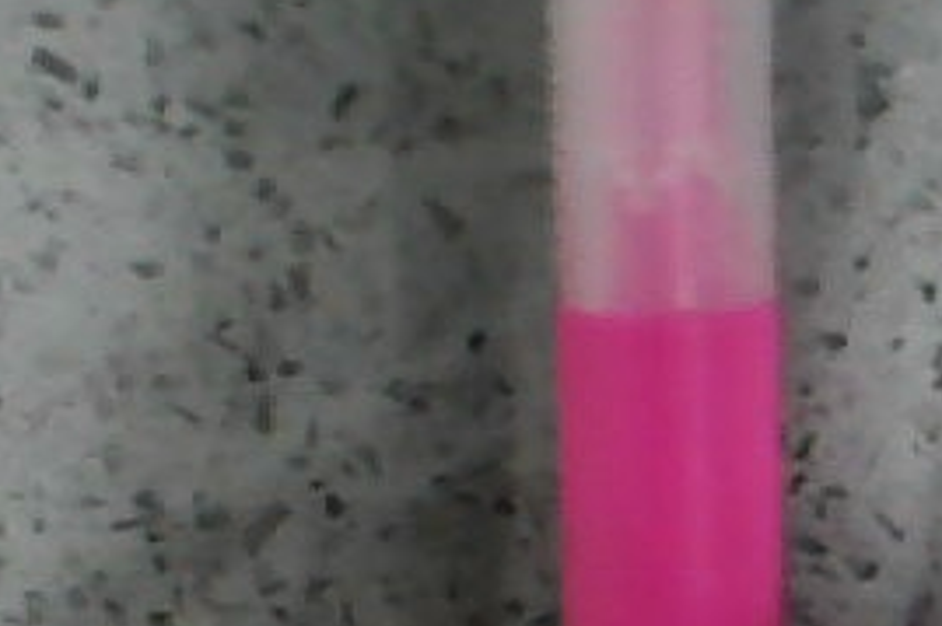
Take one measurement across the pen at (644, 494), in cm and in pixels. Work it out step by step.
True size ≈ 1.5 cm
Edge pixels: (560, 496), (781, 491)
Size in pixels = √((781 - 560)² + (496 - 491)²) = 221 px
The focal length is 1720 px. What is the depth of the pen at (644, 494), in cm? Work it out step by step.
Distance = focal length · true size / size in pixels = 1720 · 1.5 / 221 = 11.7 cm
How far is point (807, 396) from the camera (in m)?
0.125
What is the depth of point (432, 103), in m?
0.127
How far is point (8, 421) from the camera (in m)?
0.135
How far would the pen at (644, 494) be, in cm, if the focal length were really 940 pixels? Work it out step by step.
Distance = focal length · true size / size in pixels = 940 · 1.5 / 221 = 6.4 cm
